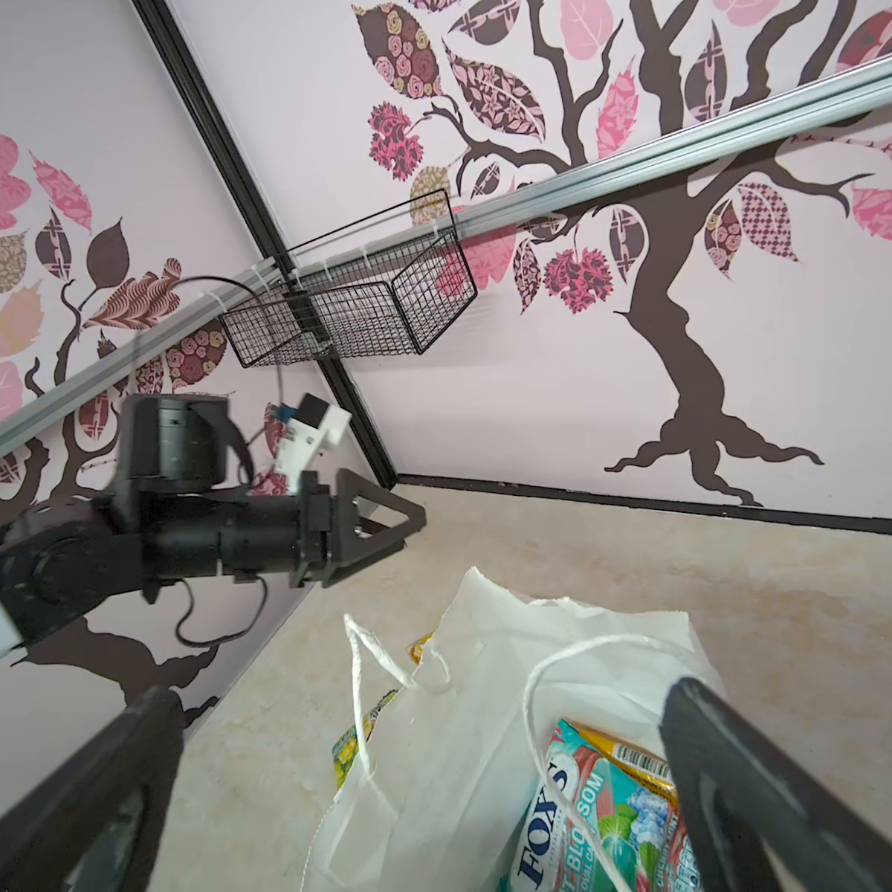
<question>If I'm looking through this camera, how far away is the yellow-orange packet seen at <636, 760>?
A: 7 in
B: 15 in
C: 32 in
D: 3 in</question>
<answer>B</answer>
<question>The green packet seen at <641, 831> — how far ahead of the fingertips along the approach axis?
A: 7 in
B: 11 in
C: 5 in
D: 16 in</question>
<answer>C</answer>
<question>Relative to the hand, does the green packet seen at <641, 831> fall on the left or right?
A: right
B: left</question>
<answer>A</answer>
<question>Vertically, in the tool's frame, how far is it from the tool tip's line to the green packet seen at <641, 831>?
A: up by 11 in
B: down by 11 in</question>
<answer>B</answer>
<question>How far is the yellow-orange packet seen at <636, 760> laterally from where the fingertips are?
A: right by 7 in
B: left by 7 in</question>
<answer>A</answer>
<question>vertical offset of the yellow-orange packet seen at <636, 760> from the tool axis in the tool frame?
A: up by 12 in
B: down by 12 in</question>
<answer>B</answer>
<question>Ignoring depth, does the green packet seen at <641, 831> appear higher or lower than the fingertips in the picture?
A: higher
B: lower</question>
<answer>B</answer>
